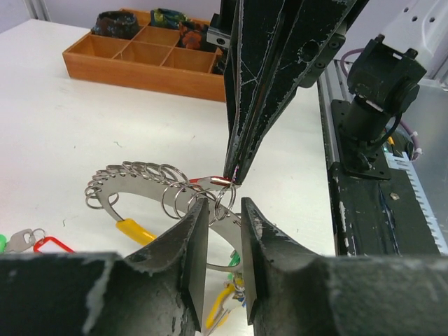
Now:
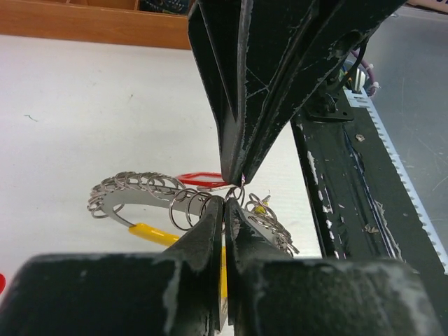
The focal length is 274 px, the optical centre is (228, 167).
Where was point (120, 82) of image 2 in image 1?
[187, 125]
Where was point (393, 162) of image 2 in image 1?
[429, 224]
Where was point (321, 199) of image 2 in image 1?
[347, 246]
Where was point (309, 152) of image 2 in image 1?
[341, 202]
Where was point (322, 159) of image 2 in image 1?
[353, 210]
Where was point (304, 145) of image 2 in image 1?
[337, 196]
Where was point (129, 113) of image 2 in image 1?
[189, 149]
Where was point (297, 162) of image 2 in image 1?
[329, 211]
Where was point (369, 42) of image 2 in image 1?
[418, 112]
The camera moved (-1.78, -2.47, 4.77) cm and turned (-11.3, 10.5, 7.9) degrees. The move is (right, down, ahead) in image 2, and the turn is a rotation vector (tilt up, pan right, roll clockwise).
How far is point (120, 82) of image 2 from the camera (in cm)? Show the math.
Match in image 1: (187, 125)
Lens distortion: small
Without the rotation = (187, 125) rotated by (11.3, -10.5, -7.9) degrees = (120, 74)
Shift in y = 74 − 82 = -8 px, too small to triangulate
Depth by eye ≈ 35.0 cm
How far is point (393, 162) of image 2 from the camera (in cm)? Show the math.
Match in image 1: (429, 224)
Lens distortion: small
Without the rotation = (429, 224) rotated by (11.3, -10.5, -7.9) degrees = (360, 145)
Shift in x = 360 − 393 = -33 px
Pixels from centre = 360 − 228 = 132 px
Depth = (focal length × move right − pixels from centre × move ahead) ÷ shift = (274 × (-1.78) − 132 × 4.77) ÷ (-33) = (-487.72 − 629.64) ÷ (-33) = -1117.36 ÷ (-33) = 33.9 cm
